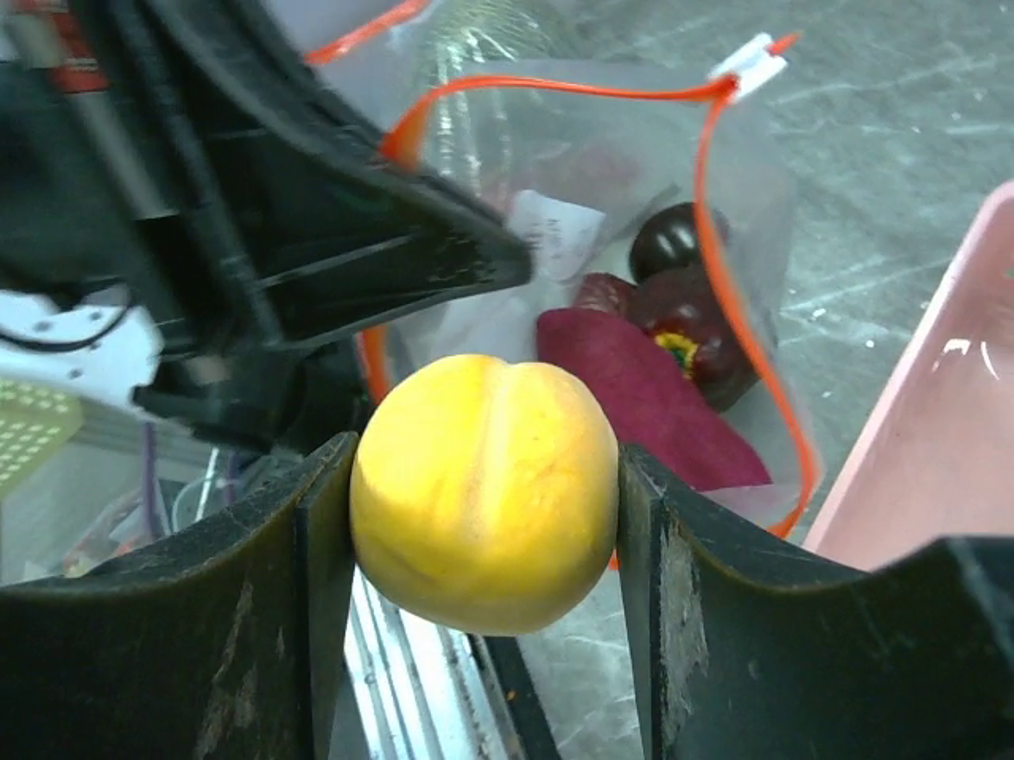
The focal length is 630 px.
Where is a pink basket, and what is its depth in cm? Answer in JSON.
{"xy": [927, 474], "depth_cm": 31.0}
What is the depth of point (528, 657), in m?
0.37
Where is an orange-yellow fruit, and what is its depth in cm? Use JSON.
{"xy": [484, 497], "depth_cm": 11.3}
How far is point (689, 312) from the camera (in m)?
0.27
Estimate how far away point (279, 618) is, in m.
0.08
